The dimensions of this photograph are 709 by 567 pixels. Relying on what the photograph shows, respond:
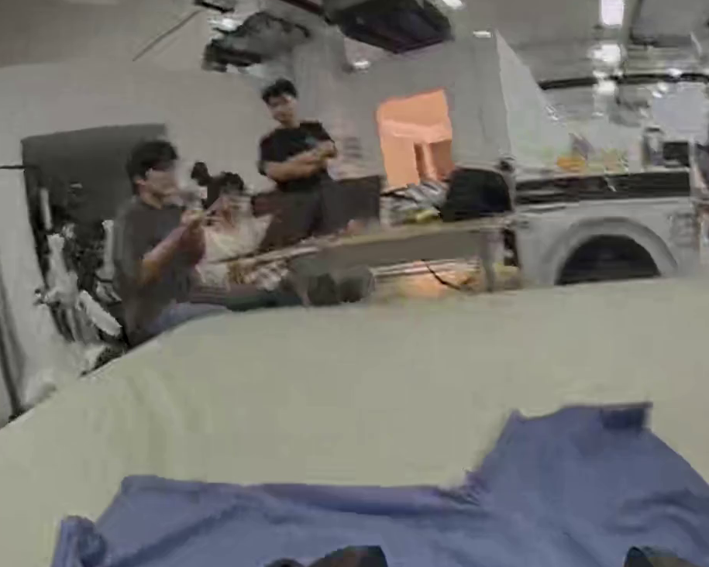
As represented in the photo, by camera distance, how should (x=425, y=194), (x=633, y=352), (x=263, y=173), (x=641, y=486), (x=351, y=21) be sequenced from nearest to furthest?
1. (x=641, y=486)
2. (x=633, y=352)
3. (x=425, y=194)
4. (x=263, y=173)
5. (x=351, y=21)

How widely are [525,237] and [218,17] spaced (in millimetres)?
5759

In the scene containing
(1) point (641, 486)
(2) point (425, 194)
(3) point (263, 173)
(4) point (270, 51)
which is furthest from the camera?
(4) point (270, 51)

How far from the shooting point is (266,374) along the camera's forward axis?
0.808 metres

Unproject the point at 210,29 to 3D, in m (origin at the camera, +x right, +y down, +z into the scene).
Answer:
(-2.243, -3.510, 5.533)

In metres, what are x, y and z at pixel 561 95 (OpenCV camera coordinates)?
(3.293, -3.414, 6.703)

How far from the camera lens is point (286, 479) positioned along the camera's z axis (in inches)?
17.64

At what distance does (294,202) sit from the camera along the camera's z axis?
1576mm

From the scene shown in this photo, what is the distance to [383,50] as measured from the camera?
6.185 meters

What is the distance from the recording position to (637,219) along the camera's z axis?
1.135 m

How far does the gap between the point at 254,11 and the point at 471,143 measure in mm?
3526

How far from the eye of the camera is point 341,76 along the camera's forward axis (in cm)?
639.8

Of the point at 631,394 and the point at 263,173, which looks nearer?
the point at 631,394

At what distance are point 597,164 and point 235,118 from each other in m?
5.456

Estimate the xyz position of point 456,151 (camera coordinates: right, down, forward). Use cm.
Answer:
(136.3, -193.8, 615.6)

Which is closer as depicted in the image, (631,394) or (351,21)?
(631,394)

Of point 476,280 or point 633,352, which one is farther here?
point 476,280

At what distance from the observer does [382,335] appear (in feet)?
2.956

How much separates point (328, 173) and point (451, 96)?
404.0 cm

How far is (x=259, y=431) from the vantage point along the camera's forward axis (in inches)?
22.79

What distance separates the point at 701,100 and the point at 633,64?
1.389 meters

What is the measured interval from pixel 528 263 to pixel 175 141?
4922 mm

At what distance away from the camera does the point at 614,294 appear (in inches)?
33.08
